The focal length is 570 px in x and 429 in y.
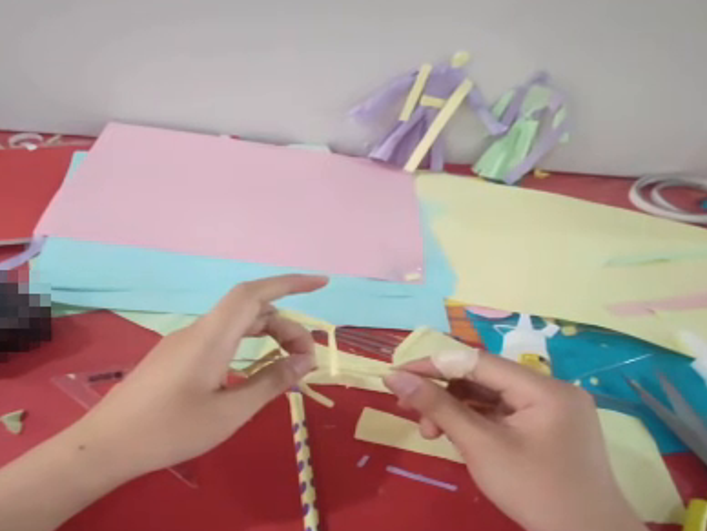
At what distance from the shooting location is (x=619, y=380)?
396mm

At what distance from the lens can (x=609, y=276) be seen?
0.484m

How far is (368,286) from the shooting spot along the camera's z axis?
1.412ft

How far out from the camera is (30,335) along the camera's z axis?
32.8 cm

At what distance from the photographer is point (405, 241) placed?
18.99 inches

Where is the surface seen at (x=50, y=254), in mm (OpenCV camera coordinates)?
(-220, -13, 390)

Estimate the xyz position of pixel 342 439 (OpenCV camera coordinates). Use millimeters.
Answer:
(-6, 131, 313)

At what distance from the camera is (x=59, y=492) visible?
20.5cm

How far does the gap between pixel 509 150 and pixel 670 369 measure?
29.2cm

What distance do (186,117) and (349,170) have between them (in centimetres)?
16.4

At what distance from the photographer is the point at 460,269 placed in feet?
1.527

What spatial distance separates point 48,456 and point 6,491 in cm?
2.4

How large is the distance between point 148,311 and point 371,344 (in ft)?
0.504

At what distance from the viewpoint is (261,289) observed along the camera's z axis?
0.258 m

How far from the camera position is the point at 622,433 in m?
0.359

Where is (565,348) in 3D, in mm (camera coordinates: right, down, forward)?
(139, 77, 417)
